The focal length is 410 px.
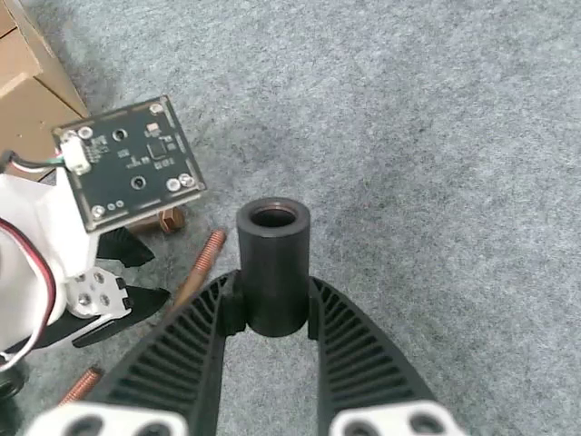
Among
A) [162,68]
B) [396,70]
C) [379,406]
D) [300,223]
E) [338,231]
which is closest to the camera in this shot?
[379,406]

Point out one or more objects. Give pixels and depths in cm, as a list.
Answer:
- black sleeve (272, 259): 11.0 cm

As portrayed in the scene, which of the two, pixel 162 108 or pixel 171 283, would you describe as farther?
pixel 171 283

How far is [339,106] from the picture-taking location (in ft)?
0.888

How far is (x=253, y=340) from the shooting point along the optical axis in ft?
0.742

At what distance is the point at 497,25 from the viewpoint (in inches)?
10.53

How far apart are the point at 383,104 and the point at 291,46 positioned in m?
0.085

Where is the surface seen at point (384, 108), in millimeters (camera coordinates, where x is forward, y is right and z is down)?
(263, 62, -66)

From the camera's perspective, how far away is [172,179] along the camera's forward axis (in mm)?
134

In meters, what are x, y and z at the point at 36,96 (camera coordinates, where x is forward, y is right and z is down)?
(0.259, -0.156, -0.073)

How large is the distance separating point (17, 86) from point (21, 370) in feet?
0.562

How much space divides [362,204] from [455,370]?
0.320 ft

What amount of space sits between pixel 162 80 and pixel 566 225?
0.922 ft

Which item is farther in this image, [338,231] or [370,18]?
[370,18]

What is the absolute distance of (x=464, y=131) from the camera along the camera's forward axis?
245 millimetres

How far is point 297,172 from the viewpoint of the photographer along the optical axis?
259 mm

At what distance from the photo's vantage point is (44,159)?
0.961ft

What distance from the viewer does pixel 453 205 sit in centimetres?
23.0
